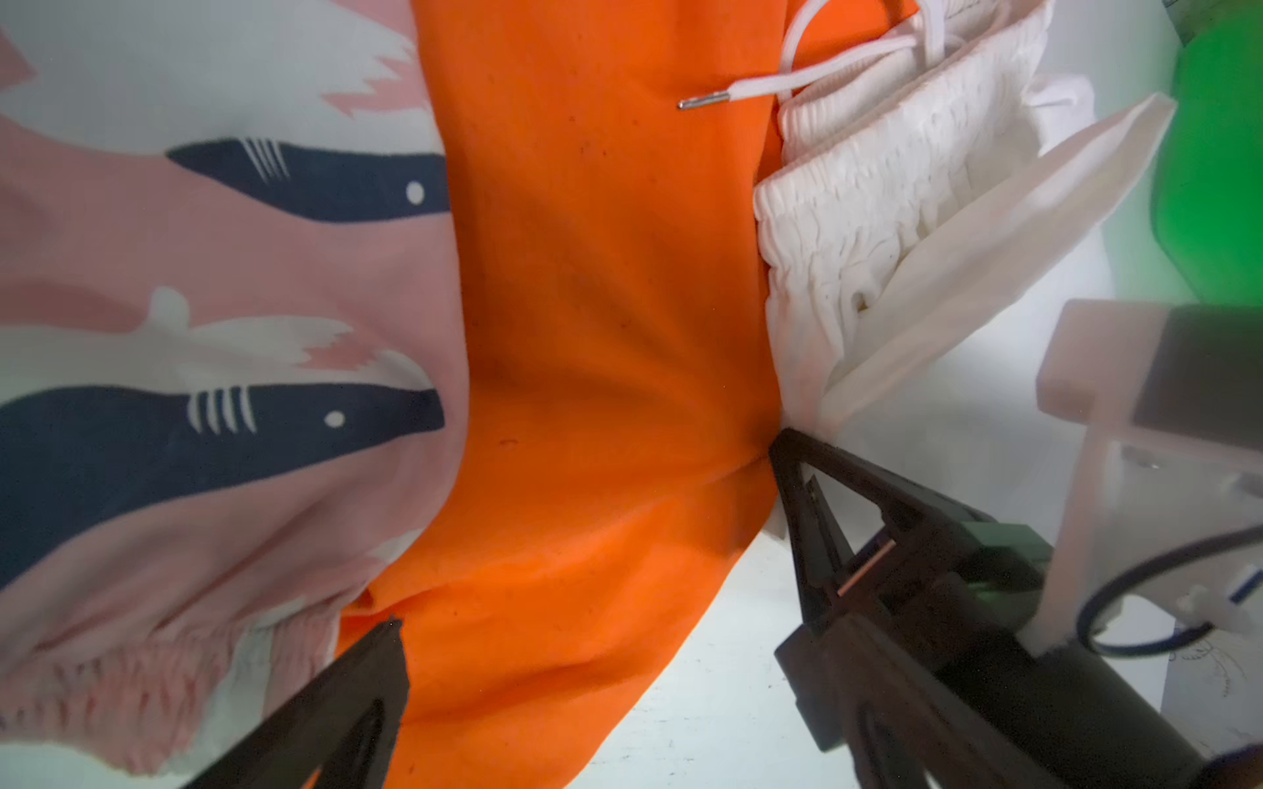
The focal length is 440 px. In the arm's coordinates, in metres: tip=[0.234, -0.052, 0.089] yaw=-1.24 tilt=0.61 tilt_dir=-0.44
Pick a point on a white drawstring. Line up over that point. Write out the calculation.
White drawstring: pixel (807, 75)
Going straight down, the gripper lands at: (549, 544)
Offset right in the image ~ 0.099 m
Offset up in the image ~ 0.159 m
Image right, in the arm's axes = (cos(yaw), sin(yaw)) = (cos(-1.24), sin(-1.24)) = (0.325, -0.946)
Image up, in the arm's axes = (-sin(yaw), cos(yaw)) = (0.946, 0.325)
Move = offset right * image right + offset up * image up = 0.099 * (0.325, -0.946) + 0.159 * (0.946, 0.325) = (0.183, -0.042) m
Target = tip + move = (0.234, -0.052) + (0.183, -0.042) = (0.417, -0.094) m
Length of the move = sqrt(0.183**2 + (-0.042)**2) = 0.188 m
Lined up to begin with (within 0.02 m)? 0.188 >= 0.02, so no
